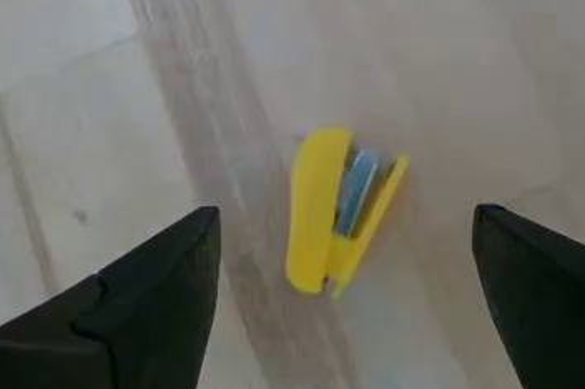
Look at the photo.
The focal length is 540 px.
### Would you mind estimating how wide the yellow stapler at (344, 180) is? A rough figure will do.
Maybe 0.02 m.

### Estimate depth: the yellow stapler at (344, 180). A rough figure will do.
I'd estimate 0.13 m.

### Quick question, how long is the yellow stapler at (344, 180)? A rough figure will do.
I'd put the yellow stapler at (344, 180) at 0.04 m.

